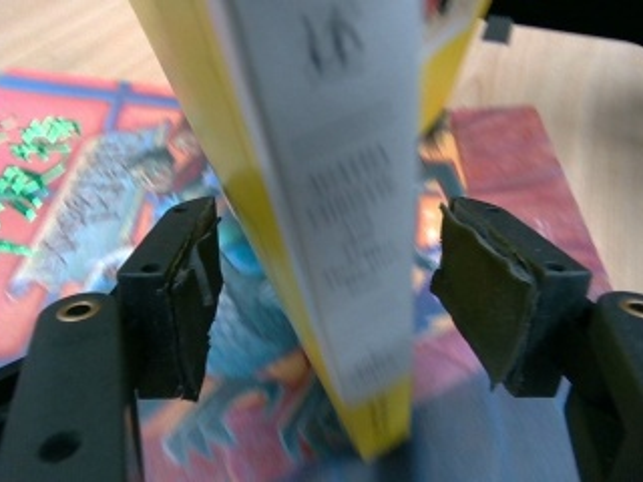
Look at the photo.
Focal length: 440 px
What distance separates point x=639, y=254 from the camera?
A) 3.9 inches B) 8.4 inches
B
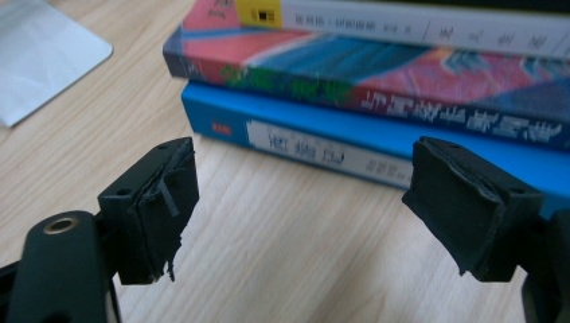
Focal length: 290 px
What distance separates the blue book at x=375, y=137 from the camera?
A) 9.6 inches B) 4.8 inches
B
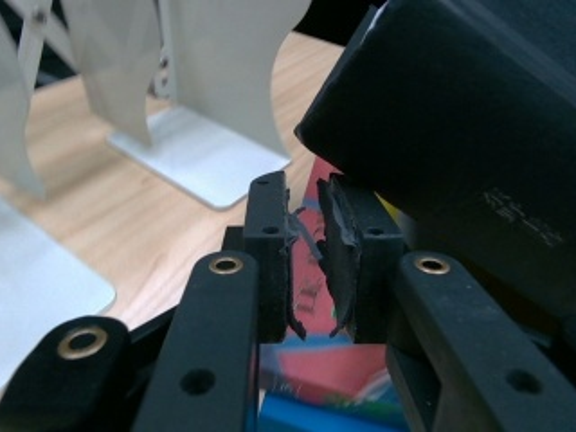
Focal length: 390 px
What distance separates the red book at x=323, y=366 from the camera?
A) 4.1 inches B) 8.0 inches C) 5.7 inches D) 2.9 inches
C
